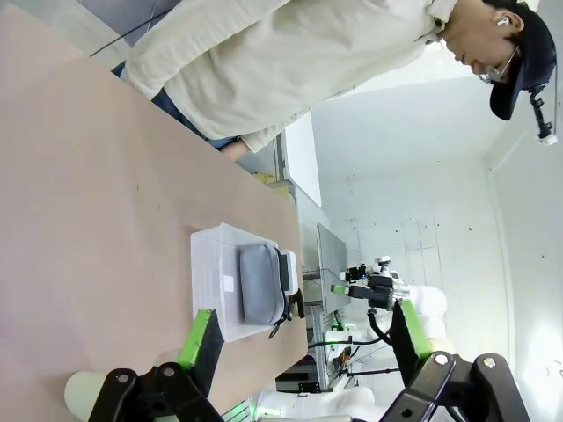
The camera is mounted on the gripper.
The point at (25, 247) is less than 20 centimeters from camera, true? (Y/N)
N
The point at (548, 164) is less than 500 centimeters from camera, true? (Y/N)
Y
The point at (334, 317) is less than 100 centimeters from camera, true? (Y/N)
N
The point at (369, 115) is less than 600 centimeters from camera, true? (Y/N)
Y
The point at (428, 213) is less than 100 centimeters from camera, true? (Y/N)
N
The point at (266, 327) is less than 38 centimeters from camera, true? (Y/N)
N
